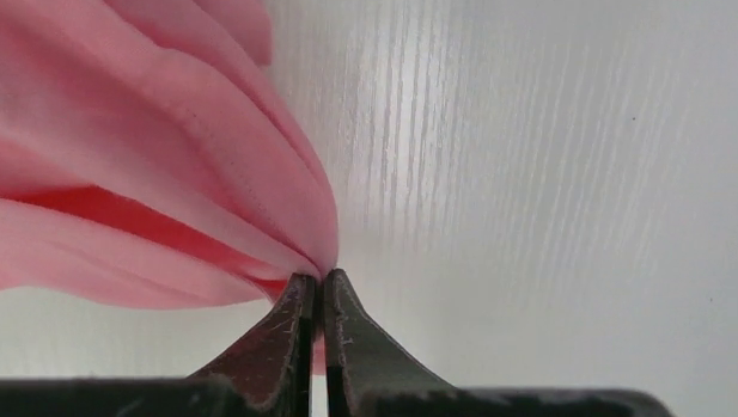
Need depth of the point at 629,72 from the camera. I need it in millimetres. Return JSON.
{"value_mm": 184}
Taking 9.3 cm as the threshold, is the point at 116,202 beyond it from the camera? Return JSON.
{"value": true}
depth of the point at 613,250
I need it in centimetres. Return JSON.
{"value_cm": 21.2}
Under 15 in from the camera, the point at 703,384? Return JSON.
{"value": true}
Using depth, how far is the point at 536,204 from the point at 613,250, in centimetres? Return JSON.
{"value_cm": 4.1}
